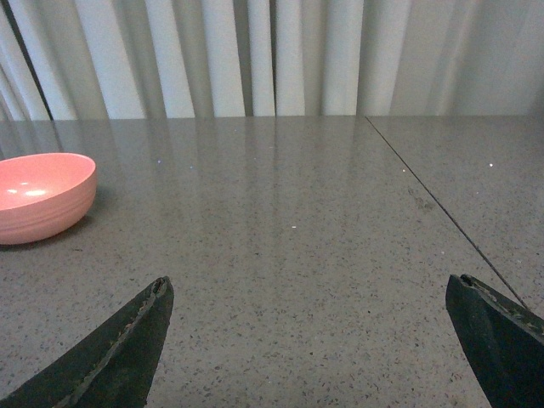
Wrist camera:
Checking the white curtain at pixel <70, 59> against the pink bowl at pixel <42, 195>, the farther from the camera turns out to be the white curtain.
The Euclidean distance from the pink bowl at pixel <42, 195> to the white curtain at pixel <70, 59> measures 43.8 cm.
